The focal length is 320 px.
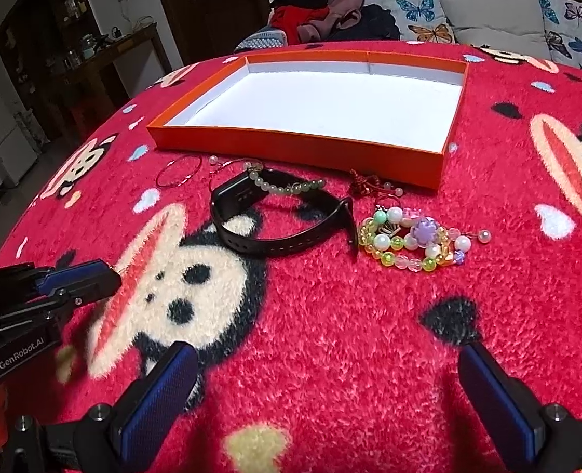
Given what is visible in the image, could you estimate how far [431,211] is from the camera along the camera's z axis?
7.43 inches

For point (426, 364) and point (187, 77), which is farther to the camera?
point (187, 77)

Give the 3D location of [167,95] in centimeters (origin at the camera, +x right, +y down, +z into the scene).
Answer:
(-21.8, -24.1, 48.3)

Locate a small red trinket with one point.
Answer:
(367, 186)

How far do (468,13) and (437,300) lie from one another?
176.3 centimetres

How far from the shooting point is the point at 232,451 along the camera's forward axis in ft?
0.392

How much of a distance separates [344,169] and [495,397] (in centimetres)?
18.0

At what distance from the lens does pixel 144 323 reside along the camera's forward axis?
18.0 centimetres

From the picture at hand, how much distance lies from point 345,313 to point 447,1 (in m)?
1.794

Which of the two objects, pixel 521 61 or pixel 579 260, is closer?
pixel 579 260

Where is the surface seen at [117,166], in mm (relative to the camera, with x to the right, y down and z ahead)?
(-217, -88, 348)

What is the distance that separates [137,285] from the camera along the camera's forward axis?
20.2 cm

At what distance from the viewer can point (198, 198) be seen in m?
0.248

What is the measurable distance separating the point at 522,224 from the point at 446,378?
11.4cm

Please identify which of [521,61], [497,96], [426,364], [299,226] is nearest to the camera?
[426,364]

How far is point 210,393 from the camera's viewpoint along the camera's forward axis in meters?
0.141

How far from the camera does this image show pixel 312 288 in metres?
0.168

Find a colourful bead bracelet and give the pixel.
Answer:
(414,240)

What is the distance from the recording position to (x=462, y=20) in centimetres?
119.5
